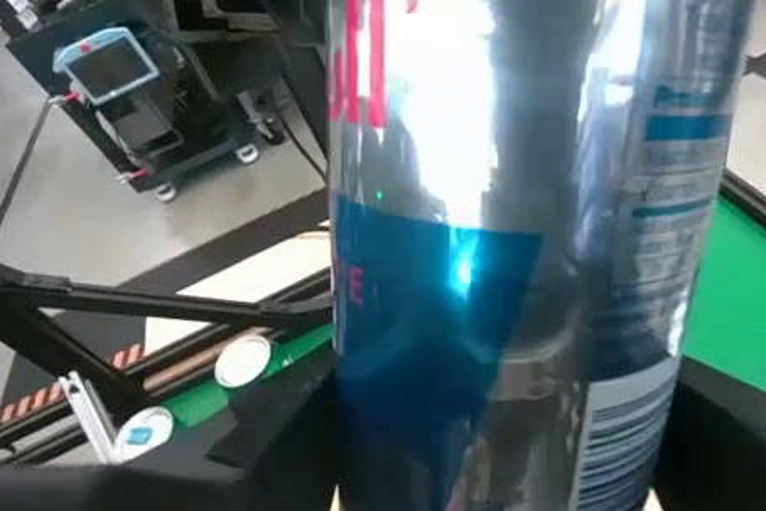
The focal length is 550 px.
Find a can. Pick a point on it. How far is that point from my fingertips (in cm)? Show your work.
Where the fingertips would meet: pixel (485, 358), depth: about 10.9 cm
Can: pixel (534, 76), depth: about 5.8 cm
Forward = object depth - fingertip depth = 5.8 - 10.9 = -5.1 cm
Right of the fingertips: about 0.0 cm
Down from the fingertips: about -3.9 cm
Total distance = sqrt(forward^2 + right^2 + down^2) = sqrt((-5.1)^2 + 0.0^2 + (-3.9)^2) = 6.4 cm
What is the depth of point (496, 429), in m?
0.071
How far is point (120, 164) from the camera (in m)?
2.570
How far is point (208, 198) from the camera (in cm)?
255.5
